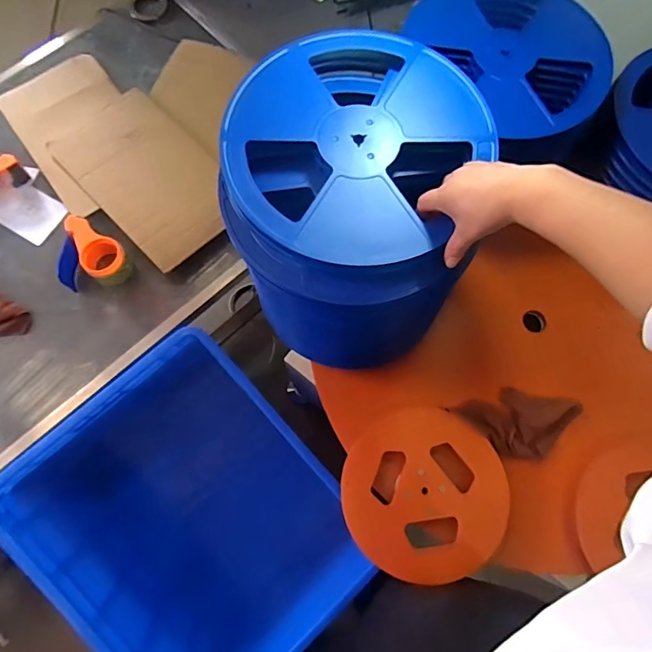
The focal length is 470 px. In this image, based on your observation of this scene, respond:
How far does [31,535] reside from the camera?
0.84 m

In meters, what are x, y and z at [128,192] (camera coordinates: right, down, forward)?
(-0.430, -0.290, 1.017)

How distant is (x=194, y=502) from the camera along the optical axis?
1126mm

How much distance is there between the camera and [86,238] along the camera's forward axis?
94.2cm

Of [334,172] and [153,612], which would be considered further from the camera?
[153,612]

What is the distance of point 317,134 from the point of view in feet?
1.82

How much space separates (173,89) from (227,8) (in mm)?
1072

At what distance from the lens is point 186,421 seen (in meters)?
1.16

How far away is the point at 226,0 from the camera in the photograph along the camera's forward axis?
184.0cm

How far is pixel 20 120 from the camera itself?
1044mm

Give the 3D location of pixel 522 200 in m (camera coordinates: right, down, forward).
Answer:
(0.170, -0.109, 0.404)

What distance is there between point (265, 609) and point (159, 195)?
95.7 centimetres

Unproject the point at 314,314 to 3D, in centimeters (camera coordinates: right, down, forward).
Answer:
(-1.9, -1.9, 73.5)

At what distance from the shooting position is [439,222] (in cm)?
51.7

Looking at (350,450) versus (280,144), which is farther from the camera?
(350,450)

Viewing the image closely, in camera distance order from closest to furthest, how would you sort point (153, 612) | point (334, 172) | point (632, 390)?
point (334, 172) < point (632, 390) < point (153, 612)

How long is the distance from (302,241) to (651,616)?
0.42 m

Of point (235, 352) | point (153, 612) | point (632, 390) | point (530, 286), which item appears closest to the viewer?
point (632, 390)

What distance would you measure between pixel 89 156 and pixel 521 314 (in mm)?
968

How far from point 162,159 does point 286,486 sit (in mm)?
835

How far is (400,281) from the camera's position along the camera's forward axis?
1.781 ft

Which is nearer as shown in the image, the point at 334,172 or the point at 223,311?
the point at 334,172

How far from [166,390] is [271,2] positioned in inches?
62.48
